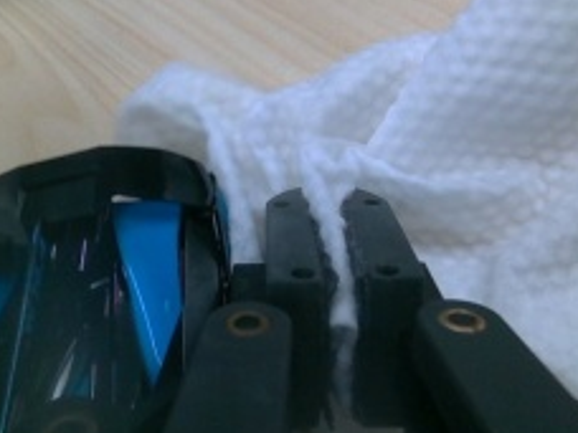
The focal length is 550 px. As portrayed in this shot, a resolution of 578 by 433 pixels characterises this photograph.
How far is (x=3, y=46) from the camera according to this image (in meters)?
0.180

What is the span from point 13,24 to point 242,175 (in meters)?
0.135

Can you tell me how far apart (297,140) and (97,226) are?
39 millimetres

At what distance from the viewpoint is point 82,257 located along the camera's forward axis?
8.6cm

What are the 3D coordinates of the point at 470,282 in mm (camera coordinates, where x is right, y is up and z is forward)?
(31, -11, 95)

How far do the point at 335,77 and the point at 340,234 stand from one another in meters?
0.035

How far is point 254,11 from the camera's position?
6.23 inches

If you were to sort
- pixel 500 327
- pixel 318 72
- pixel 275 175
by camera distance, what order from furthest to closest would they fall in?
1. pixel 318 72
2. pixel 275 175
3. pixel 500 327

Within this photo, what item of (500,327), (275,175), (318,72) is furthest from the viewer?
(318,72)

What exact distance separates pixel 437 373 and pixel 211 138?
0.202ft

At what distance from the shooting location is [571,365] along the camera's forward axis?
8.4 centimetres

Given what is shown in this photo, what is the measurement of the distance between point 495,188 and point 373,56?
35 mm

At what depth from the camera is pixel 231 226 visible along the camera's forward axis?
9.3cm

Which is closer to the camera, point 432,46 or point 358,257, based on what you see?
point 358,257

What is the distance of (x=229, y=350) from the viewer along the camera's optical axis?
6.2 centimetres

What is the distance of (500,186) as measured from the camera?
94mm

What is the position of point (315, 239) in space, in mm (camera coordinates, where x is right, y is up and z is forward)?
(4, -3, 84)

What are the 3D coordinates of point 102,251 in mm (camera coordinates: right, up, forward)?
(-29, -6, 86)

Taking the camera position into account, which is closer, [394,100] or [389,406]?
[389,406]

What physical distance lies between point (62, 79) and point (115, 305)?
10.8cm

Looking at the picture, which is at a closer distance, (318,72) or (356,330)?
(356,330)

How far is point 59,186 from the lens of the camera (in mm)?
90

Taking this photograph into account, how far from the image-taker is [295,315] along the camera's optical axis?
0.073 metres
